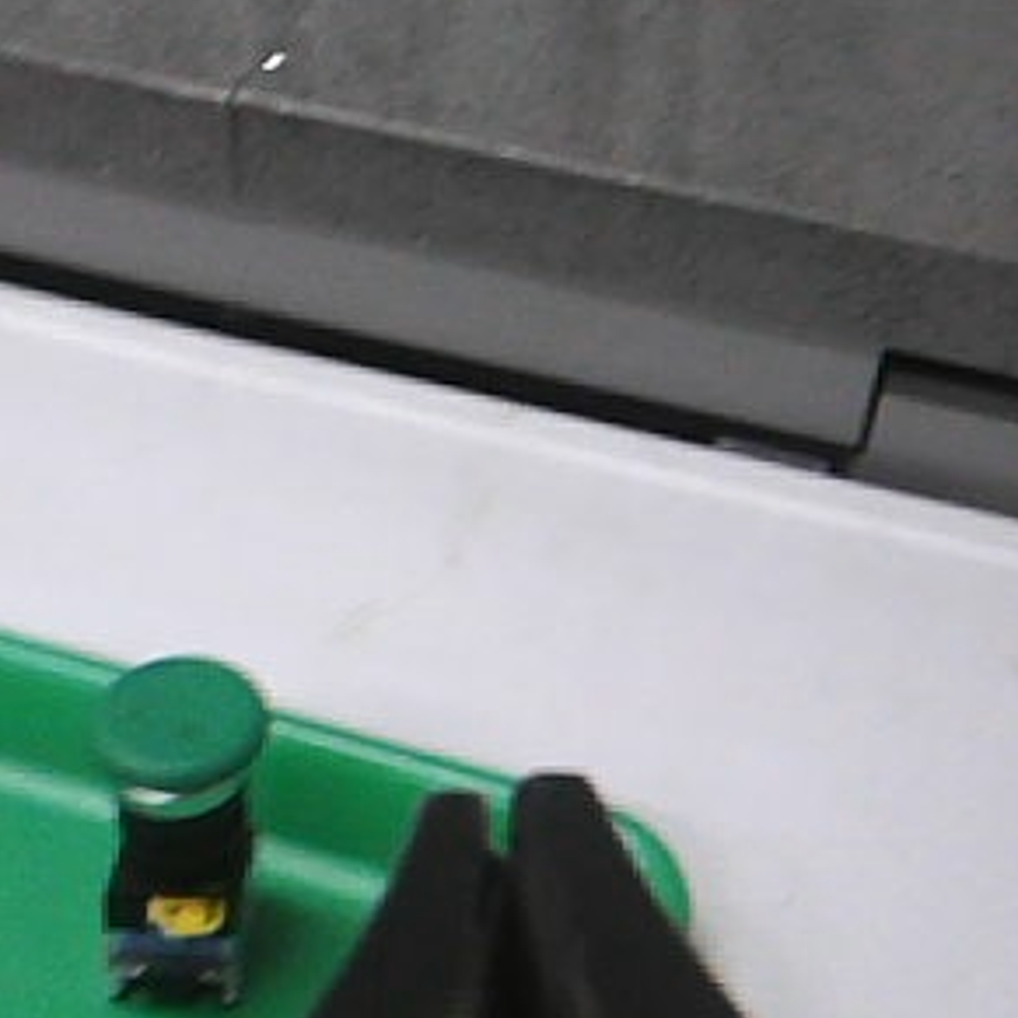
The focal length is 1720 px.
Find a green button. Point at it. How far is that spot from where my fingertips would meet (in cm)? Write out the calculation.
Where the fingertips would meet: pixel (534, 918), depth ≈ 11.7 cm
Green button: pixel (187, 722), depth ≈ 36.9 cm
Ahead = object depth - fingertip depth = 36.9 - 11.7 = 25.2 cm
Right of the fingertips ≈ -6.8 cm
Down from the fingertips ≈ 2.7 cm
Distance = √(ahead² + right² + down²) = √(25.2² + (-6.8)² + 2.7²) = 26.2 cm
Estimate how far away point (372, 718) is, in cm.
48.1
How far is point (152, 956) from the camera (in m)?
0.390
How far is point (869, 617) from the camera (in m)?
0.528
